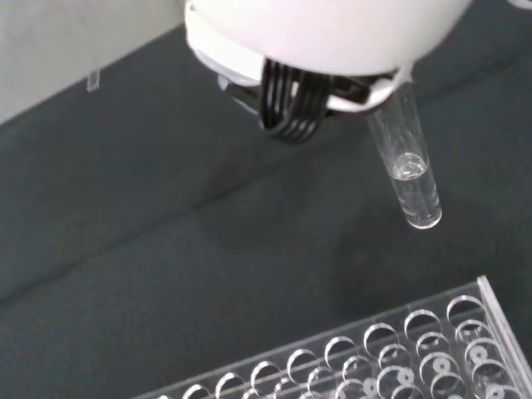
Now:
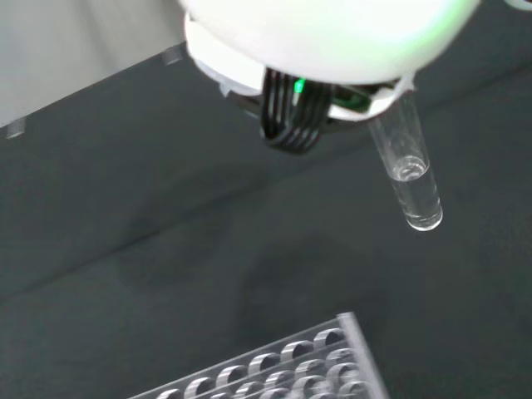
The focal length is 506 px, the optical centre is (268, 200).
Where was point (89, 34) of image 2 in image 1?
out of view
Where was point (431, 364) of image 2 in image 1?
out of view
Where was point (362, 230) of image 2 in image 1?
[486, 181]
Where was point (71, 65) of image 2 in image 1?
[146, 14]
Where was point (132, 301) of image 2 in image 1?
[220, 260]
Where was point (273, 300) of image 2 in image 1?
[379, 262]
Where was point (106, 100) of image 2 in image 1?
[183, 50]
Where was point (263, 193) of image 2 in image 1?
[360, 141]
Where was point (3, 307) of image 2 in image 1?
[88, 265]
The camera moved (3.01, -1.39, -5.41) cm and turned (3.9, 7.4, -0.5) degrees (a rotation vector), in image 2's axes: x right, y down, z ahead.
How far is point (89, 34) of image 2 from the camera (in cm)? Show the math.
In image 1: out of view, so can't triangulate
Depth ≈ 77.5 cm
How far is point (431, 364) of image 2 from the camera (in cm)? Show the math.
In image 1: out of view, so can't triangulate
Depth ≈ 38.1 cm
